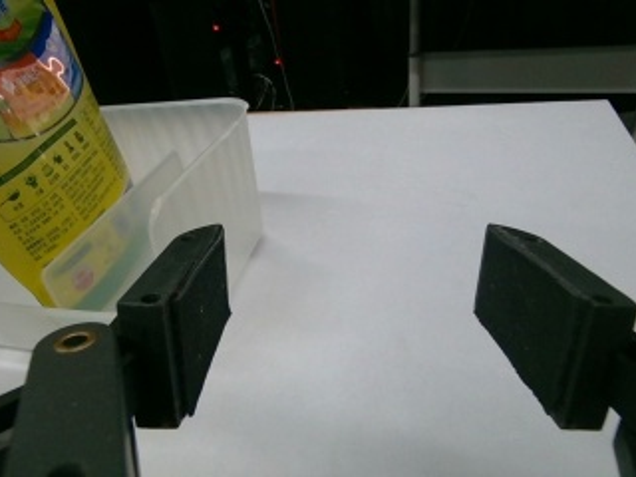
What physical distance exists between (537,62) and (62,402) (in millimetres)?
1724

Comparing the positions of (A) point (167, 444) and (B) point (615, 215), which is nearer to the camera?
(A) point (167, 444)

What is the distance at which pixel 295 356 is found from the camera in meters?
0.215

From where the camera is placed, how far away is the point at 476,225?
278 mm

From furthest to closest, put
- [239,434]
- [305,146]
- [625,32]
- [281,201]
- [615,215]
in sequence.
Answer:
[625,32]
[305,146]
[281,201]
[615,215]
[239,434]

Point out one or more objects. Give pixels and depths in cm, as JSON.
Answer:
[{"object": "pouch", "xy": [2, 130], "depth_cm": 18.2}]

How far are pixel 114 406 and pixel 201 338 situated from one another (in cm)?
2.8

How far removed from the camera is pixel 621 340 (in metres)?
0.069

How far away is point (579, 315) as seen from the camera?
70mm

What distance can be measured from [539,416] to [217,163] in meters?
0.192

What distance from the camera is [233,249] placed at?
0.262 metres

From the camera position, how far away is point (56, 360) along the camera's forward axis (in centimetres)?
6.3

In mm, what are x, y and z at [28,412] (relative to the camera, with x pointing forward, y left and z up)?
(54, 37, -22)

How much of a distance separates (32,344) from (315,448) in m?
0.162

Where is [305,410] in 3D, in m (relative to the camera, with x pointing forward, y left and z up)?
(0.191, 0.006, -0.076)

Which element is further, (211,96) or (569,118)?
(211,96)

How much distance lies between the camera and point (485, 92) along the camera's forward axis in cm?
158.1

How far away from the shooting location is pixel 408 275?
250 mm
